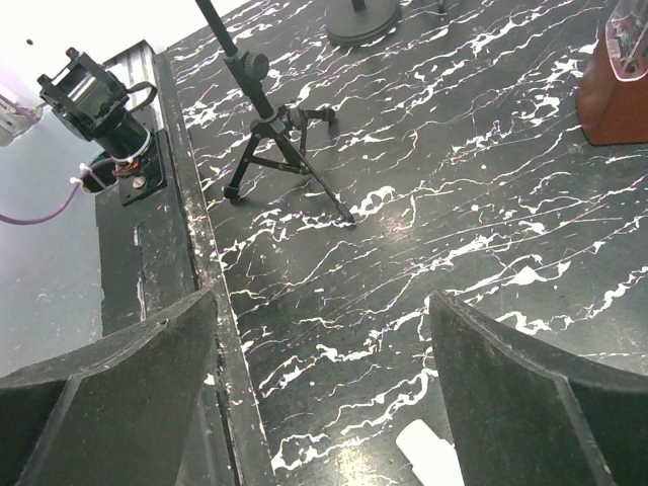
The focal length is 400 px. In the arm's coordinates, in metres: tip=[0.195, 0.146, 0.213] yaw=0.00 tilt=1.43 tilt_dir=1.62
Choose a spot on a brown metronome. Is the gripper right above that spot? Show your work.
Brown metronome: at (613, 90)
Going straight down, the gripper lands at: (398, 402)
Gap right in the image ≈ 0.207 m
Gap up in the image ≈ 0.219 m
Image right, in the arm's axes = (cos(yaw), sin(yaw)) = (cos(0.00), sin(0.00)) = (1.000, 0.000)
Image up, in the arm's axes = (-sin(yaw), cos(yaw)) = (0.000, 1.000)
Move = gap right · image right + gap up · image up = 0.207 · (1.000, 0.000) + 0.219 · (0.000, 1.000) = (0.207, 0.219) m
New position = tip + move = (0.195, 0.146) + (0.207, 0.219) = (0.402, 0.365) m
Length of the move = √(0.207² + 0.219²) = 0.301 m
Lined up (within 0.02 m)? 0.301 ≥ 0.02, so no
